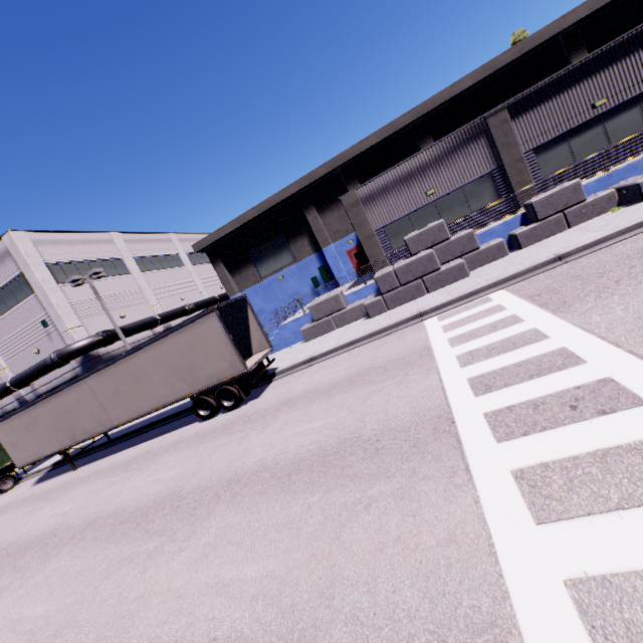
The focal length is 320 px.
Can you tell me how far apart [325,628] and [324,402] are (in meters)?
5.96

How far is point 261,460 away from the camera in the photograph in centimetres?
764

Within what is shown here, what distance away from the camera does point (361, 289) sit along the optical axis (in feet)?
58.4

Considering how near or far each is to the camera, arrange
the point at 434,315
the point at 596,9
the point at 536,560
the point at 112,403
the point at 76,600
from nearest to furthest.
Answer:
1. the point at 536,560
2. the point at 76,600
3. the point at 434,315
4. the point at 112,403
5. the point at 596,9

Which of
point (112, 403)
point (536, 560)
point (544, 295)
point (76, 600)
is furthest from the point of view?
point (112, 403)

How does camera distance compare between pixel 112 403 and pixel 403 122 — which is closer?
pixel 112 403

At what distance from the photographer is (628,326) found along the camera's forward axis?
5.84 meters

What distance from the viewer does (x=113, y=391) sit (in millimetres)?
14141

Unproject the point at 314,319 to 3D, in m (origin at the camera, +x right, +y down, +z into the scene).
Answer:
(-0.36, -0.08, 17.77)

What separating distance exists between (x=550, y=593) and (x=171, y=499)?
796cm

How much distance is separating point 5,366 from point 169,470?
25.0 meters

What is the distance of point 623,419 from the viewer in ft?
13.3

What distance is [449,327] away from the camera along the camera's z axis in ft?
33.7

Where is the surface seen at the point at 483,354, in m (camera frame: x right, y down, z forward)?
(3.76, 0.76, 7.44)

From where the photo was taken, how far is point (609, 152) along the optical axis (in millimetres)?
15250

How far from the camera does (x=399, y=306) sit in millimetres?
15453

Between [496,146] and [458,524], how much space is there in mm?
18004

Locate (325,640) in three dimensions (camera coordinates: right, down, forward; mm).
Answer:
(35, 3219, 3244)

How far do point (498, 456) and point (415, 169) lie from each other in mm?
16495

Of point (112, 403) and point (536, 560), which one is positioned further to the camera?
point (112, 403)

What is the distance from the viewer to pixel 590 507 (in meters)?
3.25

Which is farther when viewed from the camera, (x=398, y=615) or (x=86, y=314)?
(x=86, y=314)

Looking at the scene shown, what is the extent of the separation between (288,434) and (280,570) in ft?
13.2
